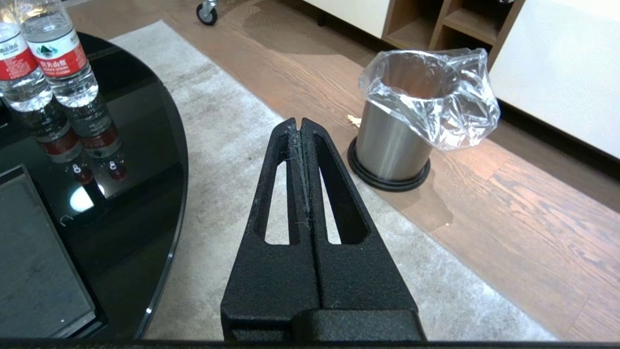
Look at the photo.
Operator: Give me the depth of the trash bin. Use m.
Robot: approximately 0.786 m
Operator: Checking: how far is the rug from my camera right now? Use m.
Robot: approximately 1.215 m
Operator: Would a 0.2 m slot accommodate the trash bin widthwise?
Robot: nope
